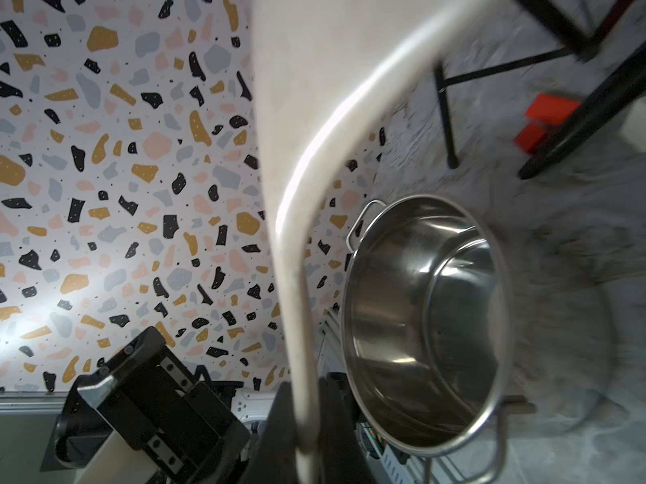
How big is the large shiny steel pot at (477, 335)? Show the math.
Physical span ≈ 29.6 cm
Opposite edges: (410, 453), (513, 233)
Span in pixels = √((513 - 410)² + (453 - 233)²) = 243 px
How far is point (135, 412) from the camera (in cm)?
21.7
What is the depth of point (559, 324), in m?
0.309
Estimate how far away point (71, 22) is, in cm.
53.3
